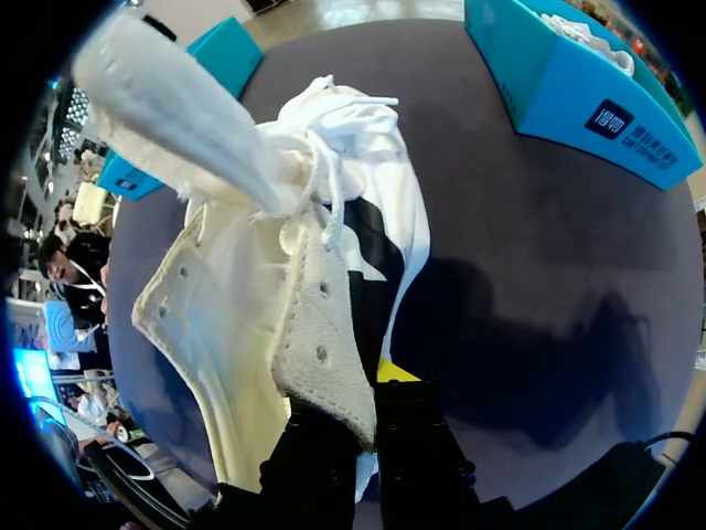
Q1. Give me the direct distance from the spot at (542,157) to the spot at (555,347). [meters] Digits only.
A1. 0.197

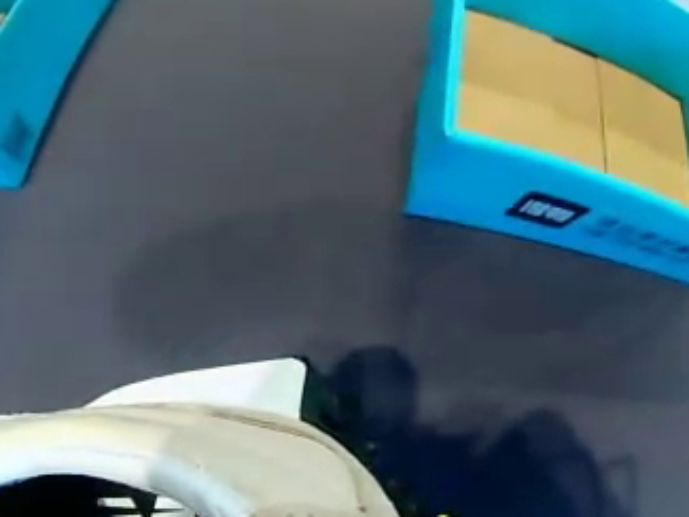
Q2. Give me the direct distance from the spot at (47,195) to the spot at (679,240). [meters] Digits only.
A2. 0.606

